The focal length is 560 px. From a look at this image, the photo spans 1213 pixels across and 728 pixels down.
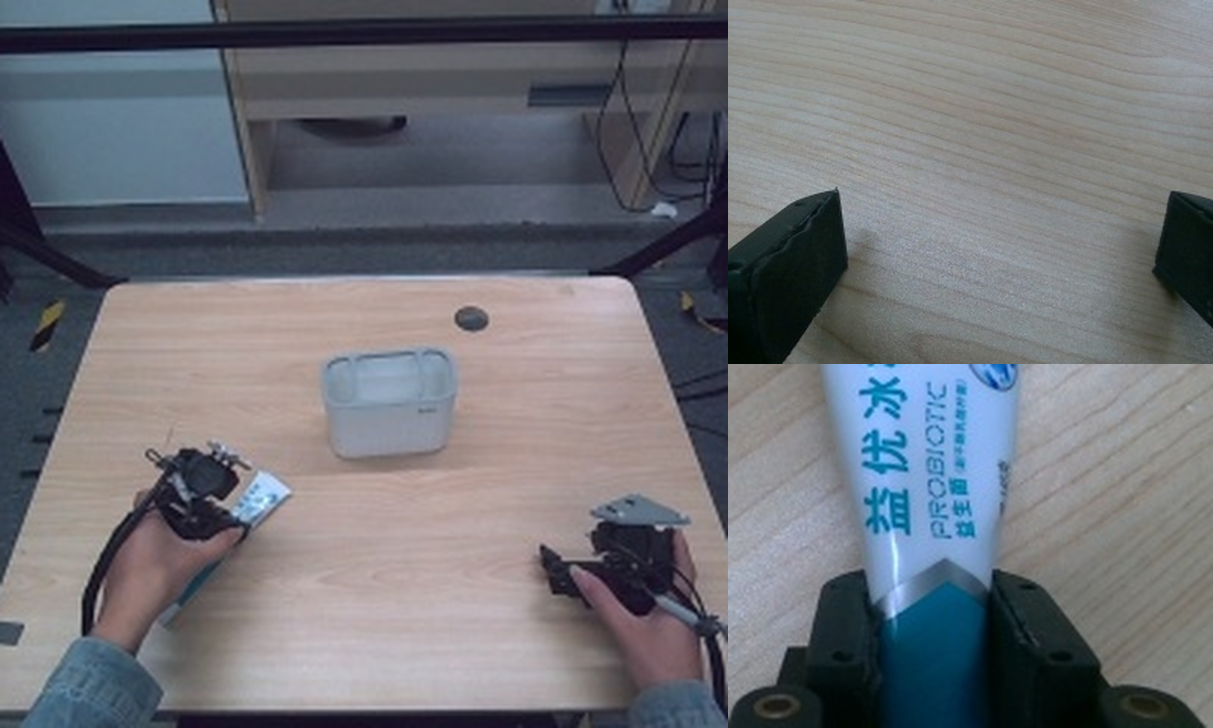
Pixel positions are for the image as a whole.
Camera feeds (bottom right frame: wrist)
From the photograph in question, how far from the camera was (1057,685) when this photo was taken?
0.243ft

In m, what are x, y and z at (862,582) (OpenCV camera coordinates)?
(-0.019, 0.007, 0.096)

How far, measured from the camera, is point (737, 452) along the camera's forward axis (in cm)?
11.5

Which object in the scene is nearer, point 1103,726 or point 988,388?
point 1103,726

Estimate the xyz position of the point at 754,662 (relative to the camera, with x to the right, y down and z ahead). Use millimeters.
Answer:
(-45, 24, 110)

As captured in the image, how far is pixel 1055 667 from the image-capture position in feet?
0.241

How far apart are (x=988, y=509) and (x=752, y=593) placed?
5.4 cm

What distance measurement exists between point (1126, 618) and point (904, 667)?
0.060 m

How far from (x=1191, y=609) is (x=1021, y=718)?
0.211ft

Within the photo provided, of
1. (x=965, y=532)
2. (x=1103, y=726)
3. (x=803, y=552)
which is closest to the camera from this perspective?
(x=1103, y=726)

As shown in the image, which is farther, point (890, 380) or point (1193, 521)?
point (1193, 521)

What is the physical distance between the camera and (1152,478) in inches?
5.12

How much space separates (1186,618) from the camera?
0.127 m

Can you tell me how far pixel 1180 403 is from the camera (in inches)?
5.24

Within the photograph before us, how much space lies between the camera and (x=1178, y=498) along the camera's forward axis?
130 mm

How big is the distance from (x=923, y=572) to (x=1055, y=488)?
0.160 feet

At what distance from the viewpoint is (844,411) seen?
3.61 inches
